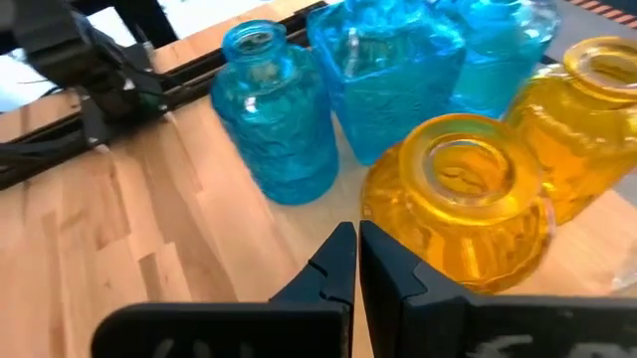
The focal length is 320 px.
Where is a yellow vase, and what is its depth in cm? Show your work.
Position in the image: (571, 114)
Edge pixels: (562, 64), (620, 177)
Span in pixels = √((620 − 562)² + (177 − 64)²) = 127 px
True span ≈ 5.8 cm
Depth = focal length × true span ÷ span in pixels = 320 × 5.8 ÷ 127 = 14.6 cm
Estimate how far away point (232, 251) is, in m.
0.367
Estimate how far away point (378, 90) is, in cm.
15.9
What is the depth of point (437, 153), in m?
0.113
